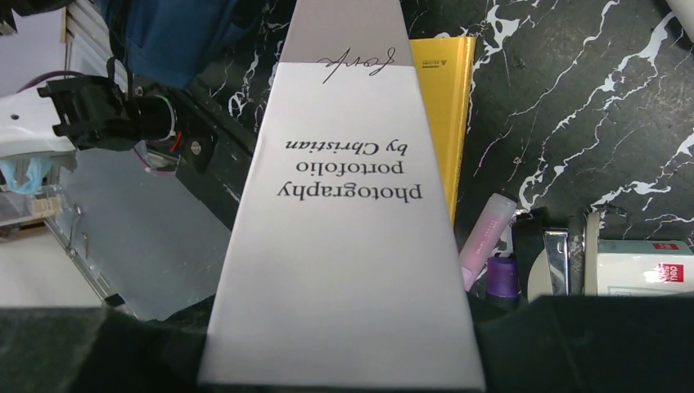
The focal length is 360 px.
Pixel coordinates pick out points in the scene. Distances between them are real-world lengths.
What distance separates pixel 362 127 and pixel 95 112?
43.8cm

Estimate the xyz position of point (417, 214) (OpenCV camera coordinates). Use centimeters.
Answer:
(1.7, 0.3, 8.6)

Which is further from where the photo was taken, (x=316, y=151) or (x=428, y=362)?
(x=316, y=151)

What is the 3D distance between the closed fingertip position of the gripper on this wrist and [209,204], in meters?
0.429

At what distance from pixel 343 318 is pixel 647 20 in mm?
307

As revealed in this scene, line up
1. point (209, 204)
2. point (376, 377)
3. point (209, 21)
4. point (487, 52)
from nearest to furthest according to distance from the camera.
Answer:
point (376, 377) < point (209, 21) < point (487, 52) < point (209, 204)

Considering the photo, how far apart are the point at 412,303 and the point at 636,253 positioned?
0.261m

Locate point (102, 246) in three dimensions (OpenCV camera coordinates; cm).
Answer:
(-52.5, 9.8, 75.3)

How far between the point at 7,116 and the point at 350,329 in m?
0.491

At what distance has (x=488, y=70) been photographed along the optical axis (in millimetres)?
299

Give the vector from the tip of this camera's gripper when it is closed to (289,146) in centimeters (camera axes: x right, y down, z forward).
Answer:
(-0.8, -3.3, -5.0)

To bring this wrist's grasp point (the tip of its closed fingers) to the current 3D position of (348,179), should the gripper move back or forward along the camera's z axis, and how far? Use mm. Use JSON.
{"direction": "back", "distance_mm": 58}

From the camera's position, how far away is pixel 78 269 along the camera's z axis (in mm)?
867

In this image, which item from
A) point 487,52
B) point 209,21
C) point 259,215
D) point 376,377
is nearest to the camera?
point 376,377

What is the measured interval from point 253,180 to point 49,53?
2.620ft

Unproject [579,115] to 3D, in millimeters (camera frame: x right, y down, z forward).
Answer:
(180, -65, 273)

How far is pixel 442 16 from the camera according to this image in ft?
1.012

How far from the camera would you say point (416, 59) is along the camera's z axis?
0.314 meters

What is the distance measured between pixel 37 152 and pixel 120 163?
0.803 ft

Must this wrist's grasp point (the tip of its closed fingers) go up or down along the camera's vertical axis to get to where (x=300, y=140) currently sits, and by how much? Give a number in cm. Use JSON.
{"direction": "up", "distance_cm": 3.4}

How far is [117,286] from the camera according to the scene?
29.74 inches

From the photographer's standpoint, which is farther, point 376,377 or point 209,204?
point 209,204

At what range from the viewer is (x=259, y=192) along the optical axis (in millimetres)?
90

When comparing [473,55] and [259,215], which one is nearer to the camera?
[259,215]

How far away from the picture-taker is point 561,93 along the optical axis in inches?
10.88

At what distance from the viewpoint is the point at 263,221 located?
8.4cm

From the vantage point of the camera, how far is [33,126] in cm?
38.4
